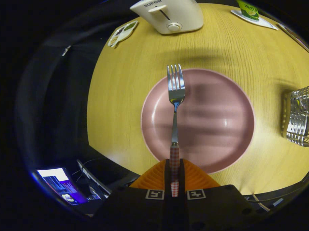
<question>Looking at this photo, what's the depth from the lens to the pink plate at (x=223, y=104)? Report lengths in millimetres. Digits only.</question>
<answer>163</answer>
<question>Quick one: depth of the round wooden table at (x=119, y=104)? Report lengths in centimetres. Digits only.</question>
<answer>33.0</answer>
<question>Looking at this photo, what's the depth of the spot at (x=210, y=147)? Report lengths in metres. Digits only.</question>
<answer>0.180</answer>
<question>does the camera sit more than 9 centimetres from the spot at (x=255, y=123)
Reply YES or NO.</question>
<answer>YES</answer>
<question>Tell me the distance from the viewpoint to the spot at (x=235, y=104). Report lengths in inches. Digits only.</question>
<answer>5.9</answer>
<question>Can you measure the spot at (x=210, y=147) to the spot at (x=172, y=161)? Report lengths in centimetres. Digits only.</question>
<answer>10.7</answer>
